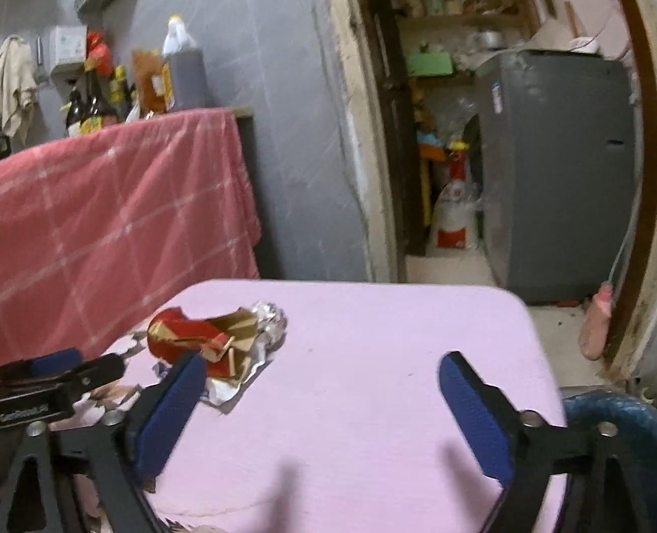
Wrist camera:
Q: which one is more distant the pink checked cloth at pixel (x=96, y=214) or the grey fridge at pixel (x=559, y=169)
1: the pink checked cloth
2: the grey fridge
A: 2
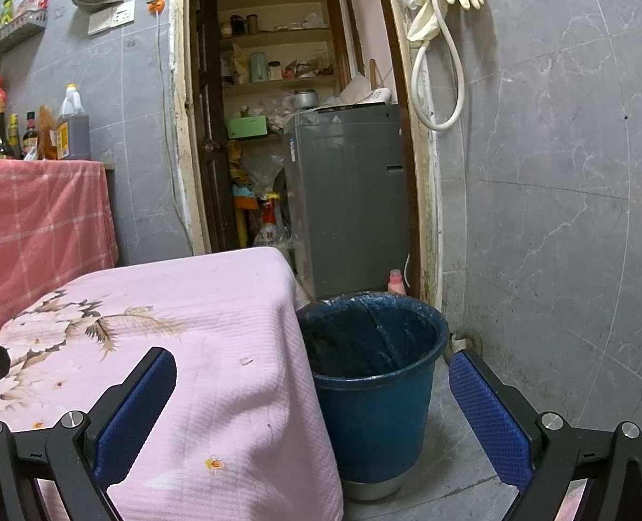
Q: which one is more distant the small pale scrap at pixel (x=248, y=361) or the blue bucket at pixel (x=373, y=382)
1: the small pale scrap
2: the blue bucket
A: 2
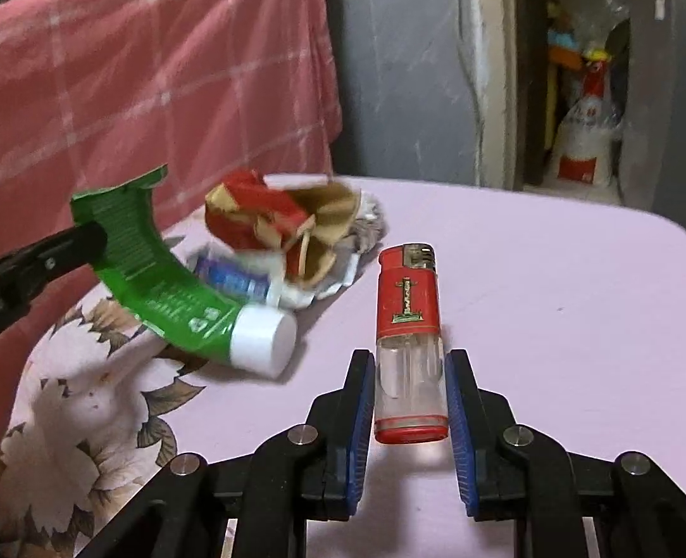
Q: which one is more distant point (x=394, y=534) or the bent green plastic tube at pixel (x=168, y=294)
1: point (x=394, y=534)
2: the bent green plastic tube at pixel (x=168, y=294)
A: 2
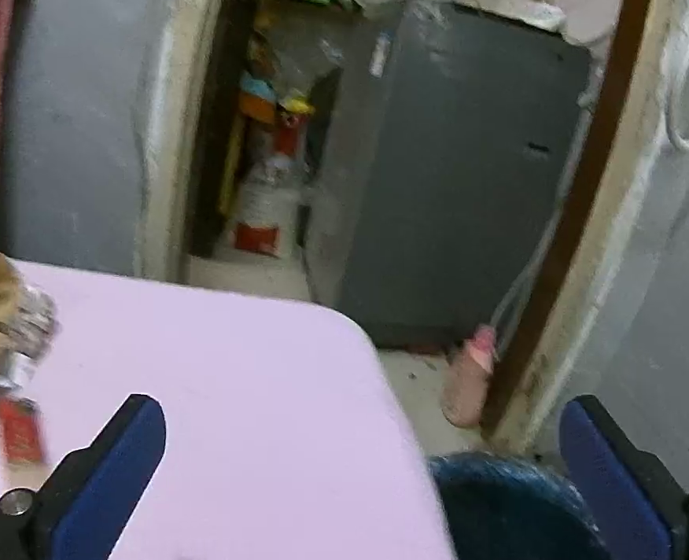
Q: which one is more distant point (x=484, y=211) or point (x=12, y=402)
1: point (x=484, y=211)
2: point (x=12, y=402)
A: 1
